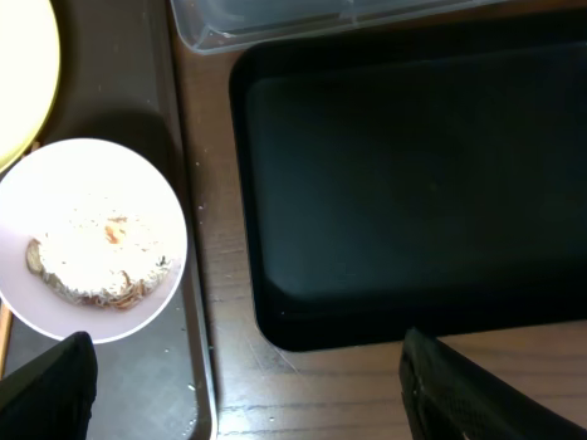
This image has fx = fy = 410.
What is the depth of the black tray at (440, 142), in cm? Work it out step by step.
Actual size ~ 20.4 cm
Edges: (435, 27), (470, 331)
Size in the image = sqrt((470 - 435)**2 + (331 - 27)**2) = 306 px
Depth = focal length * actual size / size in the image = 410 * 20.4 / 306 = 27.3 cm
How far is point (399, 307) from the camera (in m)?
0.285
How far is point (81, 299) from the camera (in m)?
0.272
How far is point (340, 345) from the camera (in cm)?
26.2
